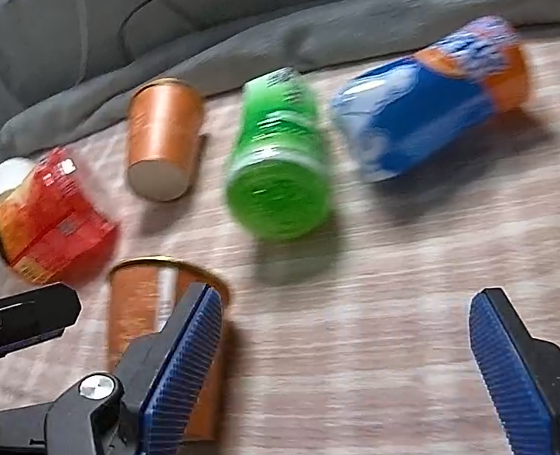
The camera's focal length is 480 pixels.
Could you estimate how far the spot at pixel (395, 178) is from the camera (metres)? 0.302 m
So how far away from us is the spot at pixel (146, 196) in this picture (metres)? 0.384 m
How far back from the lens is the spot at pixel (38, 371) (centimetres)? 32.3 cm
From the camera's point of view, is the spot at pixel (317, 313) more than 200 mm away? Yep
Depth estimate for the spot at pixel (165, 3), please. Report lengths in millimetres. 455 mm
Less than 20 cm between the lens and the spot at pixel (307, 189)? Nope
